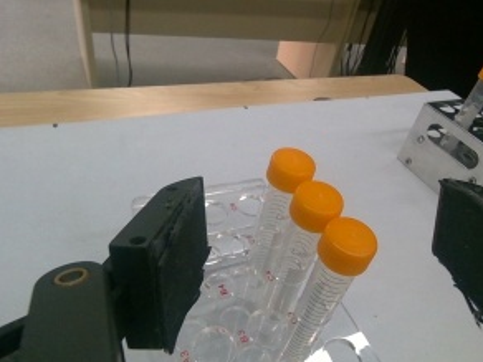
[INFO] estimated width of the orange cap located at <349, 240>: 2 centimeters.
